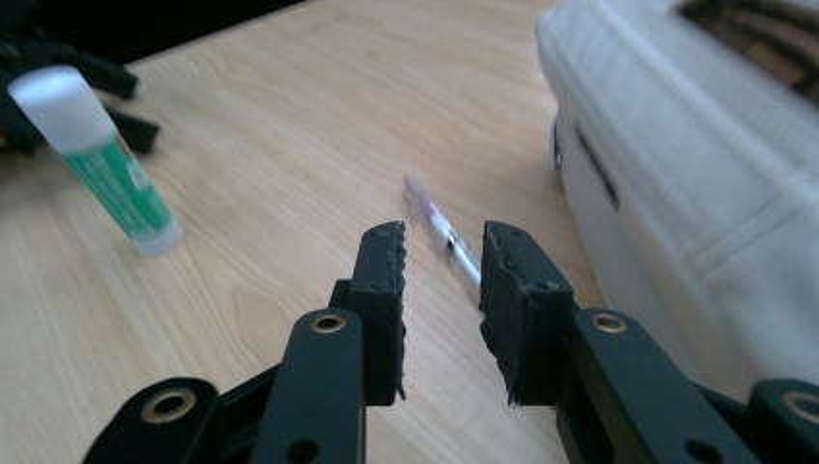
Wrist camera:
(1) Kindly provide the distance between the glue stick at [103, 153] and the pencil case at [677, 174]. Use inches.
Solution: about 8.7 inches
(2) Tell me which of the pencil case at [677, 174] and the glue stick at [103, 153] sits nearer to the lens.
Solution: the pencil case
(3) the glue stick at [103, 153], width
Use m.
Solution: about 0.025 meters
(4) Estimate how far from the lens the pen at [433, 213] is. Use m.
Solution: about 0.231 meters
